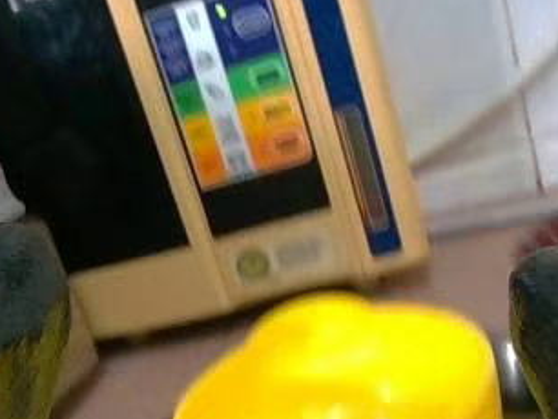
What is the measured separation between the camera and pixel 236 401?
272mm

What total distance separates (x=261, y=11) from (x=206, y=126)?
0.068 metres

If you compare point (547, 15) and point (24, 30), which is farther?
point (547, 15)

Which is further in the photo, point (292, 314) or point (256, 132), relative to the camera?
point (256, 132)

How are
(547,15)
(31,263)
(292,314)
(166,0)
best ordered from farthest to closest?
(547,15)
(166,0)
(292,314)
(31,263)

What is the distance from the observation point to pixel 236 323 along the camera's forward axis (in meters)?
0.458

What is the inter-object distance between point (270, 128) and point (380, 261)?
0.099 meters

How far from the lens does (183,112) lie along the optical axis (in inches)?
16.19

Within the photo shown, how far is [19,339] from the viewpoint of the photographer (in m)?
0.075

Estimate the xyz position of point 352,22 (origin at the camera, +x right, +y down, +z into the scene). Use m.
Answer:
(0.038, -0.098, 0.399)

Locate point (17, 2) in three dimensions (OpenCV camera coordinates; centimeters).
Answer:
(-14.6, -11.5, 41.0)

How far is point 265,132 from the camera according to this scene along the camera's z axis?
411mm

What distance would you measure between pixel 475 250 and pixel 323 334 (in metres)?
0.217

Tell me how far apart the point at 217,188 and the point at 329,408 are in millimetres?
172

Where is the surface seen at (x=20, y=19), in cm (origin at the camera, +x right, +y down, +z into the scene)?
(-14.4, -10.6, 41.2)

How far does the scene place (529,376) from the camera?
3.92 inches

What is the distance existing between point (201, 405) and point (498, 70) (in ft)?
1.267

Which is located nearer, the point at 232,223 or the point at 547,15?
the point at 232,223

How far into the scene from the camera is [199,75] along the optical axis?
0.406m

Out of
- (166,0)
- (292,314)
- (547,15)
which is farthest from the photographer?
(547,15)

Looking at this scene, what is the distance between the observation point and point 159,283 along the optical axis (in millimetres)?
436

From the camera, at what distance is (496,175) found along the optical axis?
56.7cm

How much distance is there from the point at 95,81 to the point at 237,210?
107mm
